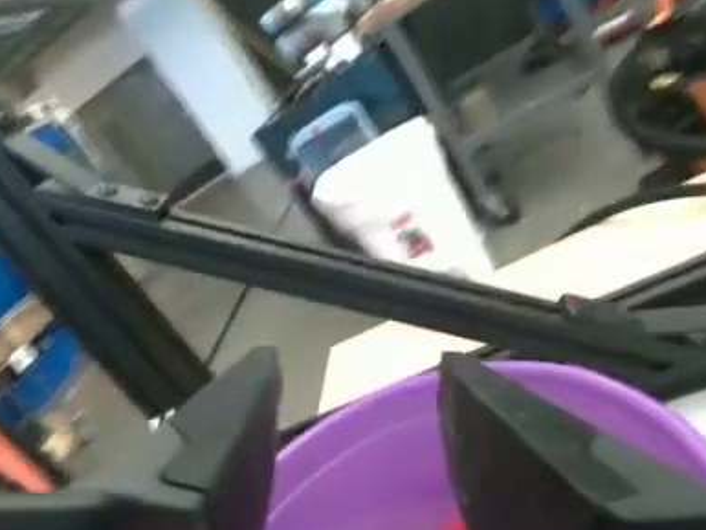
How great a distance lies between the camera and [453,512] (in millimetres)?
189

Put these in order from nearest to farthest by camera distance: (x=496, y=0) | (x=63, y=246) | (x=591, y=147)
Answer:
(x=63, y=246) → (x=591, y=147) → (x=496, y=0)

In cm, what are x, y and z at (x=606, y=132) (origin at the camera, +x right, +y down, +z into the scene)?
(96.8, -50.8, 236.9)

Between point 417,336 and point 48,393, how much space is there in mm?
2843

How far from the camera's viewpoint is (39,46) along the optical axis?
3.834 m

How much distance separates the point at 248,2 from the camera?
3448 millimetres

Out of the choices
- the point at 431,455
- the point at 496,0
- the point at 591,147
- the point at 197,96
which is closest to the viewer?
the point at 431,455

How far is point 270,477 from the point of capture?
93mm

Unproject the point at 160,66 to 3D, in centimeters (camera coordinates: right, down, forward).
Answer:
(-126.6, -129.9, 381.9)

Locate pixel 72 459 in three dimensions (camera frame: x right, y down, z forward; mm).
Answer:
(-1236, 856, 2516)

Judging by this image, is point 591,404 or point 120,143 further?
point 120,143

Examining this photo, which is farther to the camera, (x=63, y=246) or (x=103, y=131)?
(x=103, y=131)

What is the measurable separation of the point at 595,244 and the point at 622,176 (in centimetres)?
179.2

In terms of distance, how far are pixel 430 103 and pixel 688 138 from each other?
824 mm

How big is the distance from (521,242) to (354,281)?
1831mm

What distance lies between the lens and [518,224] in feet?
7.069

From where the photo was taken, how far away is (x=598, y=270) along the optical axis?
37.8 centimetres

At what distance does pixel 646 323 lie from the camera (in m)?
0.277

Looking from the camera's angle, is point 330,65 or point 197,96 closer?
point 330,65

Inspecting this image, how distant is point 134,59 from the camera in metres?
3.850

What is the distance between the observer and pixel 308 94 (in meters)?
2.154

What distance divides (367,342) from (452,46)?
8.340ft
